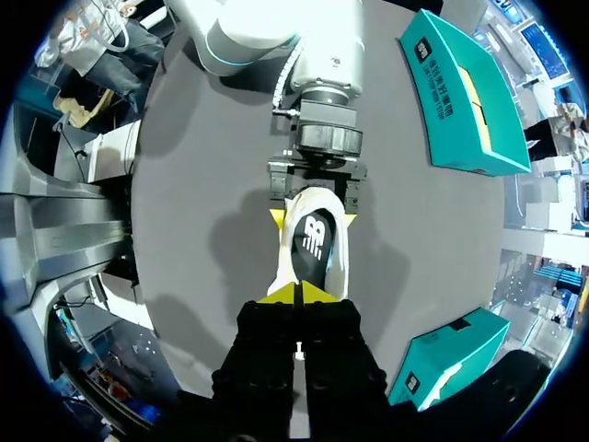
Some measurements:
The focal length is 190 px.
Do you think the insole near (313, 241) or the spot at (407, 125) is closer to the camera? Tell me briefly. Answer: The insole near (313, 241) is closer.
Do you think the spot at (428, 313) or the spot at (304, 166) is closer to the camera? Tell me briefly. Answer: The spot at (304, 166) is closer.
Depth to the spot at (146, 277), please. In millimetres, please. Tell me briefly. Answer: It's about 299 millimetres away.
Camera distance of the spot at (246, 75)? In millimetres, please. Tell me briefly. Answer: I'd estimate 303 millimetres.
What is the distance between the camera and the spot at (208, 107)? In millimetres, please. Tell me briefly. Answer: Looks like 301 millimetres.
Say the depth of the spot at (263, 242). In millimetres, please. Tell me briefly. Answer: Its depth is about 312 millimetres.
